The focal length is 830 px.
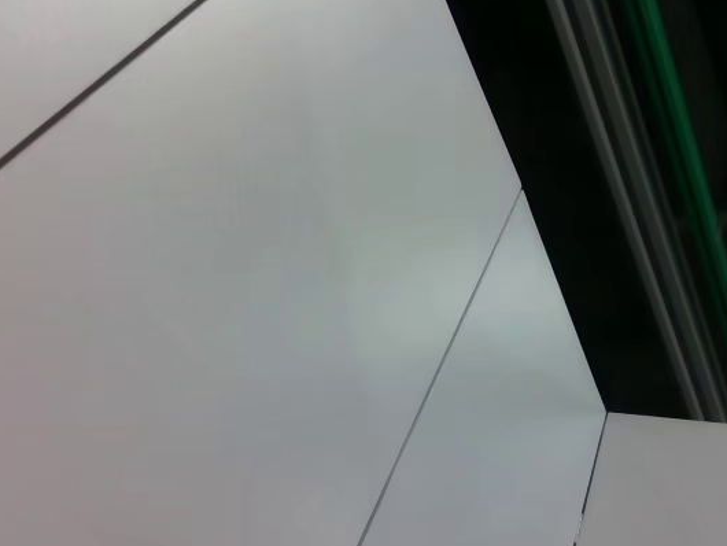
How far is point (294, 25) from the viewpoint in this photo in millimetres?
661

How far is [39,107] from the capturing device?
46.1 centimetres

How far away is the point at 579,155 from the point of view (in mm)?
2271

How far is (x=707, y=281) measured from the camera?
2.387 metres

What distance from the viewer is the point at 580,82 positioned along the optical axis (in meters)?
2.037

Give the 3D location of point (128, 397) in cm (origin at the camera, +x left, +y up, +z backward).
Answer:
(13.6, -7.2, -48.3)

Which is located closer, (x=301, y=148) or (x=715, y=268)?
(x=301, y=148)

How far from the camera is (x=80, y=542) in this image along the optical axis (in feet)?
1.466

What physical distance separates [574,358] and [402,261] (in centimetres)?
40.3

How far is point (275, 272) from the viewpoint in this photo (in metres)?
0.601

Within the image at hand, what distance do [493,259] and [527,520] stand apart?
0.901ft

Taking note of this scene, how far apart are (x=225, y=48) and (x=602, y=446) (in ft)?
2.346

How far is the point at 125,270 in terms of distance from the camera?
49.4cm

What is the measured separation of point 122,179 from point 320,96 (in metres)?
0.224

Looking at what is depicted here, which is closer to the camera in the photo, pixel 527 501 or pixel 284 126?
pixel 284 126

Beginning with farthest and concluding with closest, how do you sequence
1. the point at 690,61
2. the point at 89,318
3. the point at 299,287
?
the point at 690,61 → the point at 299,287 → the point at 89,318

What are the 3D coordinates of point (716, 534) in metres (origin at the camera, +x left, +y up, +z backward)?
(-0.380, -0.282, -0.907)

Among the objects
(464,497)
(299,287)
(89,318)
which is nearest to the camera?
(89,318)

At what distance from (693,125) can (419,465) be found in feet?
5.576

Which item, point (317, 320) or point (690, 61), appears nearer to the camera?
point (317, 320)

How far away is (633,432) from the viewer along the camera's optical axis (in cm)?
106.7

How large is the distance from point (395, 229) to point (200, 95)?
9.47 inches

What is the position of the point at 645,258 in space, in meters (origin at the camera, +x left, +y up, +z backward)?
(-0.773, 0.039, -2.313)
